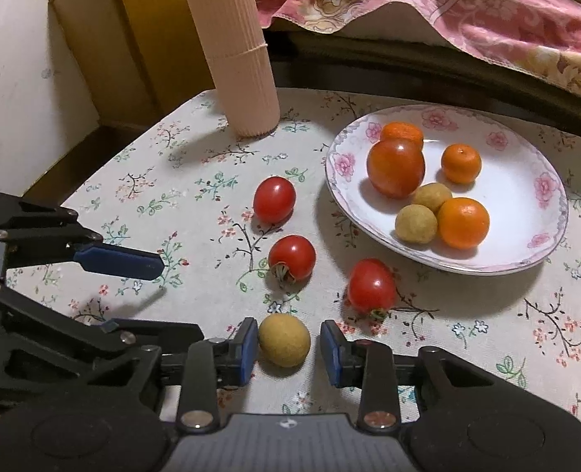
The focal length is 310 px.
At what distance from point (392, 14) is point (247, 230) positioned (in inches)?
8.87

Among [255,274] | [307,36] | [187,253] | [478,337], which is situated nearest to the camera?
[478,337]

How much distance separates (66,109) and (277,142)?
0.914m

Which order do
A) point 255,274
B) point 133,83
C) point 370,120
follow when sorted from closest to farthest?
point 255,274 < point 370,120 < point 133,83

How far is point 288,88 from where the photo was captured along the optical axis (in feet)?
1.117

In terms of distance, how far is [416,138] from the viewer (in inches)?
8.45

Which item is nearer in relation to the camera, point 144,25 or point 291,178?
point 291,178

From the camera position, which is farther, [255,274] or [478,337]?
[255,274]

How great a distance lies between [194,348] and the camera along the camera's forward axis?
86 mm

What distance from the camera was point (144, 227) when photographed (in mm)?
250

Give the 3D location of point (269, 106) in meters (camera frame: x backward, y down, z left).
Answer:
(-0.292, -0.129, 0.020)

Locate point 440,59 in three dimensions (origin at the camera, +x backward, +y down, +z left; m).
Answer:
(-0.237, -0.170, -0.142)

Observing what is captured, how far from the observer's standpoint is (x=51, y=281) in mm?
227

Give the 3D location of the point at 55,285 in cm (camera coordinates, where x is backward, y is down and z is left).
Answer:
(-22.3, 4.2, 21.4)

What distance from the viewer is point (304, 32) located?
0.306m

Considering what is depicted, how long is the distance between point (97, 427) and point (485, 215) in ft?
0.646

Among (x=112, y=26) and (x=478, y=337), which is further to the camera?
(x=112, y=26)

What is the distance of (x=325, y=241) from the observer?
207 millimetres

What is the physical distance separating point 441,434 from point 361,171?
0.204 meters

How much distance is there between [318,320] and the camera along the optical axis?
17.2cm

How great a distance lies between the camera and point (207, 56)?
0.249 m

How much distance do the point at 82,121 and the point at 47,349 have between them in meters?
1.067

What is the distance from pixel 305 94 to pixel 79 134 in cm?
91.1
